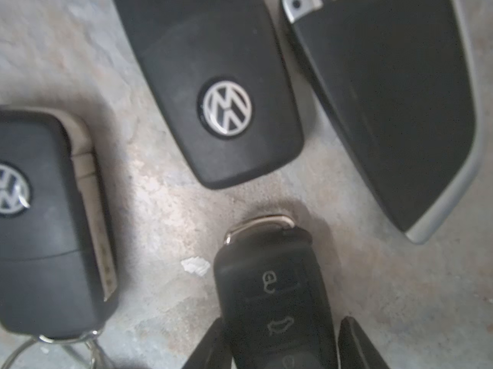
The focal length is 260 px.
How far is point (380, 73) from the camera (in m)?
0.071
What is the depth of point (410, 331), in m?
0.106
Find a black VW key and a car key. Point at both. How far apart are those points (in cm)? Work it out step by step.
Black VW key: pixel (213, 69), depth ≈ 6.9 cm
Car key: pixel (275, 303), depth ≈ 8.2 cm
Gap in the image plane ≈ 6.6 cm
Depth gap = 8.2 - 6.9 = 1.3 cm
Total distance = sqrt(gap in the image plane^2 + depth gap^2) = sqrt(6.6^2 + 1.3^2) = 6.7 cm
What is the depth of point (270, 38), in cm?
6.8
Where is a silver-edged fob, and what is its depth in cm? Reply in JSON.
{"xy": [391, 98], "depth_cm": 7.2}
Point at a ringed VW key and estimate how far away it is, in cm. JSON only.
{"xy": [25, 217], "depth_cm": 7.4}
